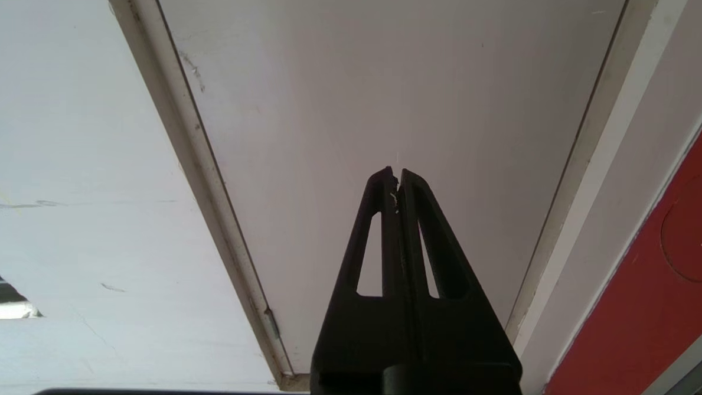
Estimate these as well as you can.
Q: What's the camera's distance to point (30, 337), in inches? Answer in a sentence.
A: Relative to the camera, point (30, 337) sits at a depth of 33.8 inches.
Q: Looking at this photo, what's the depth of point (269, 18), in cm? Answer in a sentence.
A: From where the picture was taken, point (269, 18) is about 43.1 centimeters away.
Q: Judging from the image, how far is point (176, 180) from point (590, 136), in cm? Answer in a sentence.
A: Point (176, 180) and point (590, 136) sit about 57.9 centimeters from each other.
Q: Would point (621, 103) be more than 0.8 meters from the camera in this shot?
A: no
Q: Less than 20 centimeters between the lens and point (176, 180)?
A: no
